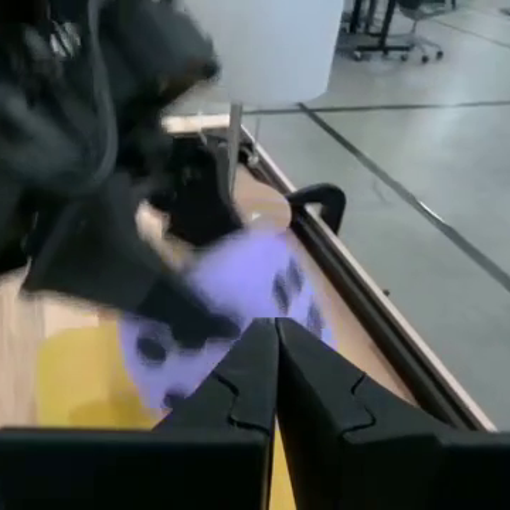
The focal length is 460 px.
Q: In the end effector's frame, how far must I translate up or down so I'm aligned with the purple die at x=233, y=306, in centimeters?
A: down by 3.2 centimeters
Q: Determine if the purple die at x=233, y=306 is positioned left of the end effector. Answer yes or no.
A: yes
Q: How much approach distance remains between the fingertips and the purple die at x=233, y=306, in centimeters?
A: approximately 7.9 centimeters
